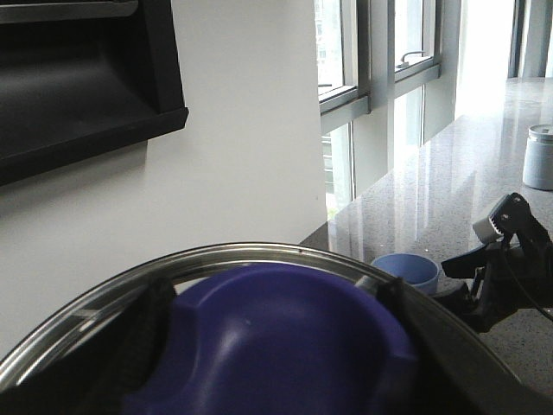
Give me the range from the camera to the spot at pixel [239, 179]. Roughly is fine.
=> 657 mm
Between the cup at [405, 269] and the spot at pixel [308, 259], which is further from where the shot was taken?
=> the cup at [405, 269]
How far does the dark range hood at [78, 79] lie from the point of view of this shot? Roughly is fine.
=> 399 mm
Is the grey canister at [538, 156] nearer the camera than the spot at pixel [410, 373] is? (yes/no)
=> no
